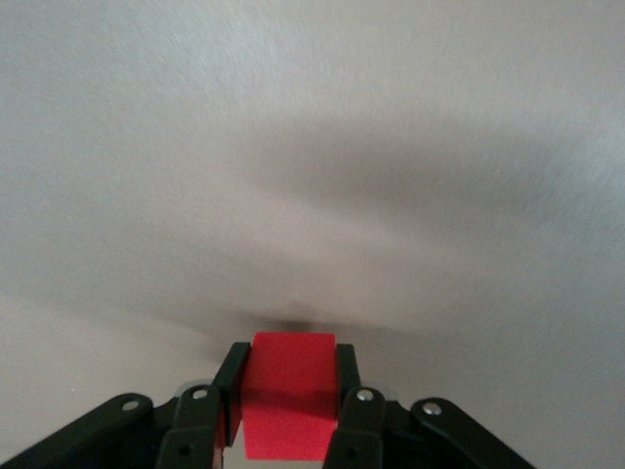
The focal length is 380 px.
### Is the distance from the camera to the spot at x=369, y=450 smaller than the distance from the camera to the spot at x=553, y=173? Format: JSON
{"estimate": true}

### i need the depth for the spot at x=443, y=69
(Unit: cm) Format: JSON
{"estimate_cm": 12.5}

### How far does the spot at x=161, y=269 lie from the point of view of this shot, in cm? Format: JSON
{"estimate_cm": 16.1}

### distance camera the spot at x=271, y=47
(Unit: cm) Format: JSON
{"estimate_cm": 12.8}

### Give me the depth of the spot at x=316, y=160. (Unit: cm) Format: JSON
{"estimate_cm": 13.9}

